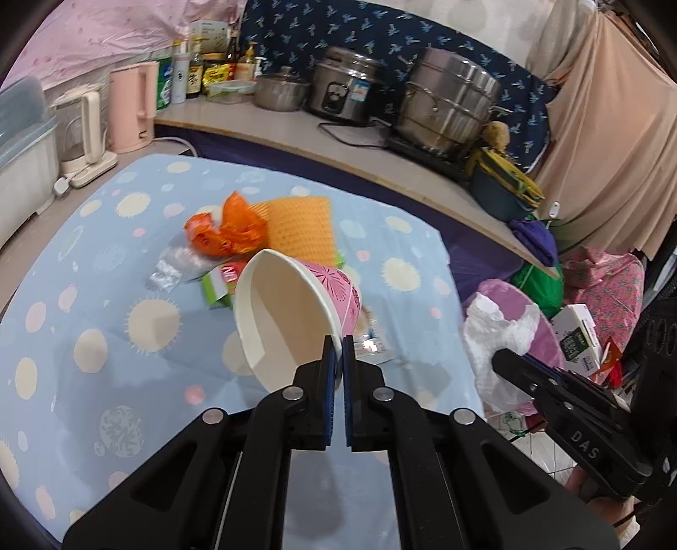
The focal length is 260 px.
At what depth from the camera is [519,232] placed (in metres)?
0.594

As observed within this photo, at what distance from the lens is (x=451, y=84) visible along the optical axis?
51.4cm

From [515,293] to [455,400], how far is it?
0.974 feet

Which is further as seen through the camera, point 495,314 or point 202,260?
point 202,260

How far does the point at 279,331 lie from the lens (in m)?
0.161

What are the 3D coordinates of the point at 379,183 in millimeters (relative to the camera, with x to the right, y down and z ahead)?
(90, -203, 550)

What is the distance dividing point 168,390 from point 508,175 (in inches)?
30.80

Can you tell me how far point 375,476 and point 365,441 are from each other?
19.3cm

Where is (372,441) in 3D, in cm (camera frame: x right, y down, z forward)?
(1.0, 4.9, 6.4)

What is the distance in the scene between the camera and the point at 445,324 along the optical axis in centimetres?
35.5

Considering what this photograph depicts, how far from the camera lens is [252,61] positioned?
2.479 feet

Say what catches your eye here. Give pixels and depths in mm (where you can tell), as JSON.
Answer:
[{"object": "green packet", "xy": [217, 283], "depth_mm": 255}, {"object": "blue dotted tablecloth", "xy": [85, 296]}, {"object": "pink paper cup", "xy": [291, 308], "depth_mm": 157}, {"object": "orange plastic bag", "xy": [229, 228], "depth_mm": 259}]

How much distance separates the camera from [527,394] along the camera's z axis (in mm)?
127

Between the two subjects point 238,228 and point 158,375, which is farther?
point 238,228

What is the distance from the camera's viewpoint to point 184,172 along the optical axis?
1.326 ft

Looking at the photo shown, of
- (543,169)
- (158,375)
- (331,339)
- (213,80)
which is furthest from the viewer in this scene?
(543,169)

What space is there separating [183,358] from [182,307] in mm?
59

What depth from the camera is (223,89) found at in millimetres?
628
